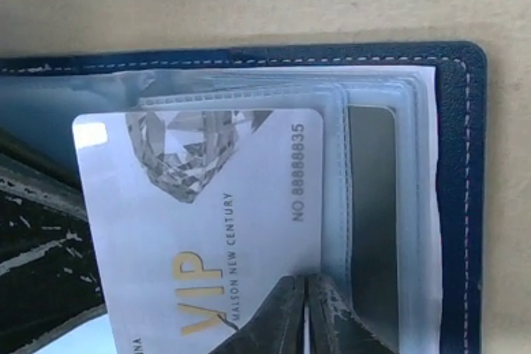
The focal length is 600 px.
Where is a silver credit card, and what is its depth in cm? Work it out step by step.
Position in the image: (201, 209)
Edge pixels: (93, 240), (320, 237)
Size in the image = √((320 - 93)² + (240 - 237)²) = 227 px
Real size ≈ 5.6 cm
Distance from the camera = focal length × real size / size in the image = 600 × 5.6 / 227 = 14.8 cm
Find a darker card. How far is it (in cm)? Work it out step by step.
Position in the image: (371, 220)
Edge pixels: (352, 227), (396, 226)
Size in the image = √((396 - 352)² + (227 - 226)²) = 44 px
Real size ≈ 1.0 cm
Distance from the camera = focal length × real size / size in the image = 600 × 1.0 / 44 = 13.6 cm
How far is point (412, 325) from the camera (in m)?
0.150
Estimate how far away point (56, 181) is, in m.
0.131
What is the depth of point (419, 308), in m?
0.148
